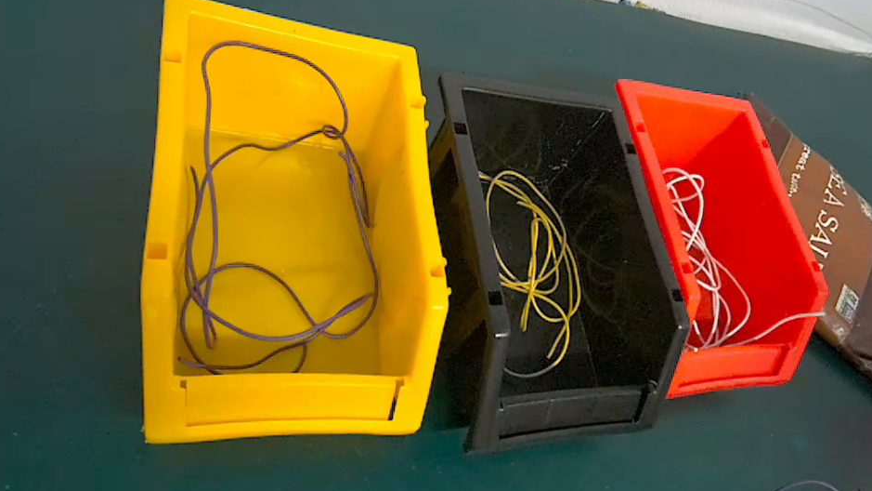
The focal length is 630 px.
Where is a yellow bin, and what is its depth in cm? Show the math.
Position in the image: (360, 383)
Edges: (294, 22), (294, 433)
Apparent span = 433 − 22 = 411 px
True span ≈ 18.1 cm
Distance = focal length × true span / apparent span = 630 × 18.1 / 411 = 27.7 cm
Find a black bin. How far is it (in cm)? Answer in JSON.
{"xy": [558, 136], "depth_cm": 38.6}
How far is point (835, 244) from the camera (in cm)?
50.0
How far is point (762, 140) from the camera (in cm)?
42.5
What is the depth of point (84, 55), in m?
0.336
